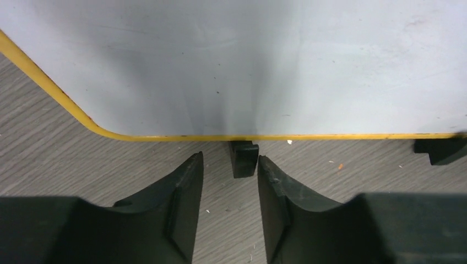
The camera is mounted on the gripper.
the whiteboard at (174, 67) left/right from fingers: Left 2 centimeters
